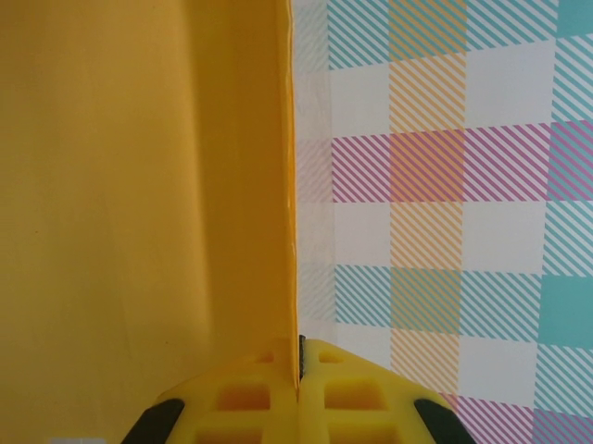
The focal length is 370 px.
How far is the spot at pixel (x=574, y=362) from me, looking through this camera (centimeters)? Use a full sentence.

Measured from the camera, the spot at pixel (x=574, y=362) is 43.3 cm away.

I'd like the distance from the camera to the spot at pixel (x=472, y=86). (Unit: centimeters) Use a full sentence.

The spot at pixel (x=472, y=86) is at a depth of 42.3 cm.

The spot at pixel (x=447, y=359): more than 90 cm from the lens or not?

no

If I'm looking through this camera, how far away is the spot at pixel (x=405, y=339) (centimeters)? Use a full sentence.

The depth of the spot at pixel (x=405, y=339) is 50.0 cm.

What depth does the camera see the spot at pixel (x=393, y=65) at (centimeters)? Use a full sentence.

The spot at pixel (x=393, y=65) has a depth from the camera of 44.9 cm.

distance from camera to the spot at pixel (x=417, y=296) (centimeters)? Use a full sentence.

The spot at pixel (x=417, y=296) sits 48.5 cm from the camera.

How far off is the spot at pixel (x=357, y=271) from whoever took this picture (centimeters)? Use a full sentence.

In this image, the depth of the spot at pixel (x=357, y=271) is roughly 50.8 cm.

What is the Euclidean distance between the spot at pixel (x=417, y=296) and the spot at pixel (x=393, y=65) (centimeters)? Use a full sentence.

The 3D distance between the spot at pixel (x=417, y=296) and the spot at pixel (x=393, y=65) comes to 29.9 cm.

